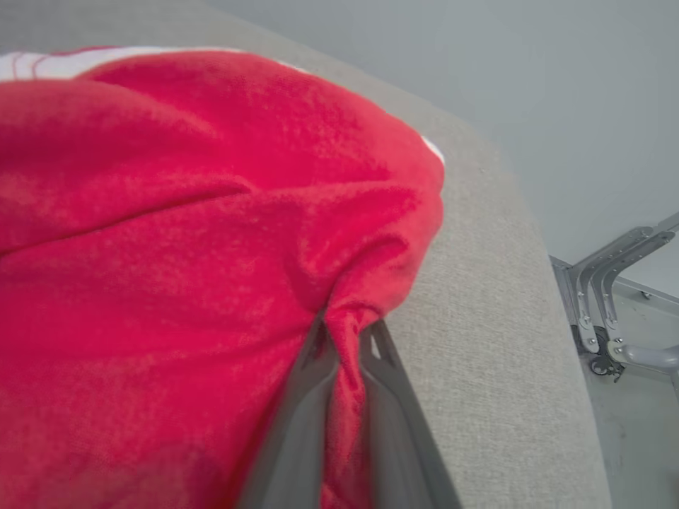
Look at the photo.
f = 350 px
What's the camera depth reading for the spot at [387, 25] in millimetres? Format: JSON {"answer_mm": 509}
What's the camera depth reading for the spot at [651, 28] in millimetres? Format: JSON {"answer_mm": 459}
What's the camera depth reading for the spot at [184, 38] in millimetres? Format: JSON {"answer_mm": 233}
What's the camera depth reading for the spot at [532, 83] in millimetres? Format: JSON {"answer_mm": 539}
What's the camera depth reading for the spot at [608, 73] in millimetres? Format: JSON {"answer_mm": 510}
